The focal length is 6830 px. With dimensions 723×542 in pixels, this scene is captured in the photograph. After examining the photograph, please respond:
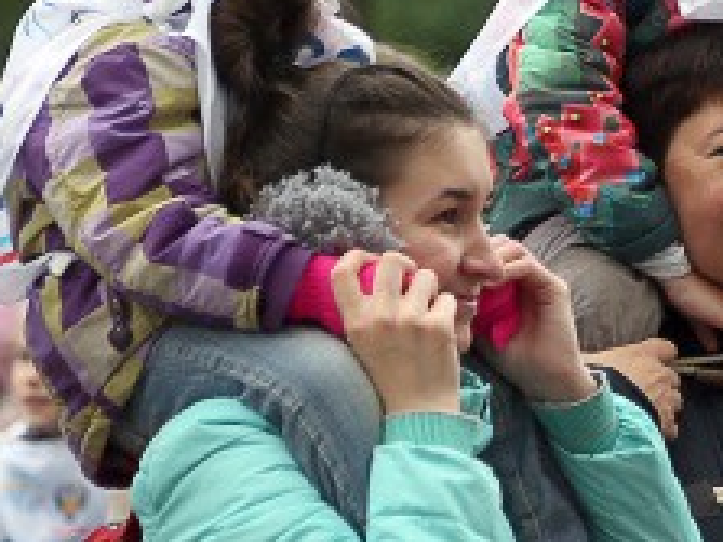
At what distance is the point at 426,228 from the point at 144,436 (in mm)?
374

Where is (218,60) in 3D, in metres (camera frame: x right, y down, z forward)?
(-0.15, -0.23, 7.35)

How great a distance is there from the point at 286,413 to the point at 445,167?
1.57 ft

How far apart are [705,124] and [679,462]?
0.42 meters

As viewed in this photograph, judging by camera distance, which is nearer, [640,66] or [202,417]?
[202,417]

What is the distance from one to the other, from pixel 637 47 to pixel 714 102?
0.90 feet

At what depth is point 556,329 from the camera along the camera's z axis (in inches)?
292

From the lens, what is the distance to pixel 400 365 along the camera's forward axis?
6.94 metres

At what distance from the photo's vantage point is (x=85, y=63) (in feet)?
24.0

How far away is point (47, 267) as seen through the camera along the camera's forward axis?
7.49 meters

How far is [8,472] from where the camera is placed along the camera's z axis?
15021 mm

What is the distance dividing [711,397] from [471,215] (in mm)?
1135

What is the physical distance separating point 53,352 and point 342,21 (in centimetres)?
69

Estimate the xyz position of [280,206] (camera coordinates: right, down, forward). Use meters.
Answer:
(-0.08, -0.07, 7.13)

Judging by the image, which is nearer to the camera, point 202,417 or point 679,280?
point 202,417

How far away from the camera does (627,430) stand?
7.54 m

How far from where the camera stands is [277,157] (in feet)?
24.0

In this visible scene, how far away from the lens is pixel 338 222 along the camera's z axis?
7.11 meters

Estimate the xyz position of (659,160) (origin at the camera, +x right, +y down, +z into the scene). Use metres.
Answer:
(0.37, -0.14, 8.52)

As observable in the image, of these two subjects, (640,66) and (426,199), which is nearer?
(426,199)

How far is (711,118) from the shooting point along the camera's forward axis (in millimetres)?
8371
